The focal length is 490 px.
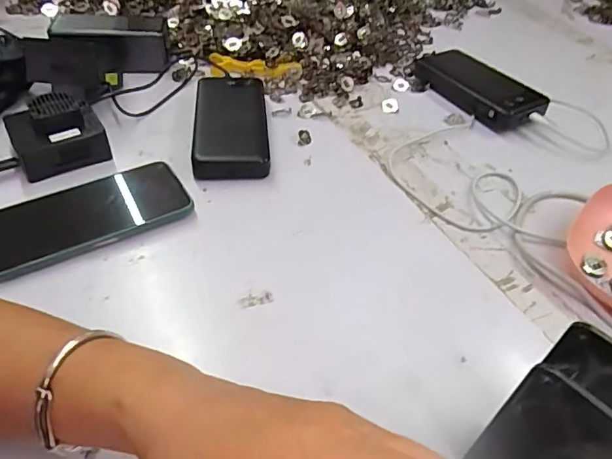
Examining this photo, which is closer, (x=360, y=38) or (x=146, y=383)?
(x=146, y=383)

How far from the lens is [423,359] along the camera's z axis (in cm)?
34.8

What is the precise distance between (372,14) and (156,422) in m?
0.693

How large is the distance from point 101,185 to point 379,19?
0.495 meters

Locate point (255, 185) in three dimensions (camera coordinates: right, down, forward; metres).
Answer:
(-0.048, -0.042, 0.467)

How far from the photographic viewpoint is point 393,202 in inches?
17.98

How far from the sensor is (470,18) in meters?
0.795

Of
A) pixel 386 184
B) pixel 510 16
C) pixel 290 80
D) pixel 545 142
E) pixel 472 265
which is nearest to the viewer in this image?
pixel 472 265

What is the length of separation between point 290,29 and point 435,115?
0.219 meters

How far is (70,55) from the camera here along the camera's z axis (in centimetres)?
49.5

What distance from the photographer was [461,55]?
2.091 feet

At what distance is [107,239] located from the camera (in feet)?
1.297

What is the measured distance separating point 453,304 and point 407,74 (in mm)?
371

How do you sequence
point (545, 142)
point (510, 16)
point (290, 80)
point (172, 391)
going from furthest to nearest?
point (510, 16) → point (290, 80) → point (545, 142) → point (172, 391)

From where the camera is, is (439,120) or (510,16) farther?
(510,16)

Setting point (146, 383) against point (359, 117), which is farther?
point (359, 117)

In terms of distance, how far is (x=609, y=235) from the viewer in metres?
0.422

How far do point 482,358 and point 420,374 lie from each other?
1.80 inches

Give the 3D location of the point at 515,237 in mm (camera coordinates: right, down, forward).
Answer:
(185, 7, 432)

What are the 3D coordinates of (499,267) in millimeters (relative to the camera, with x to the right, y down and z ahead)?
(162, 31, 410)

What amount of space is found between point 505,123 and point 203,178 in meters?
0.338

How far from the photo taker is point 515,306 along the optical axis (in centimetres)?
38.3

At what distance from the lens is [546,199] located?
47.5cm
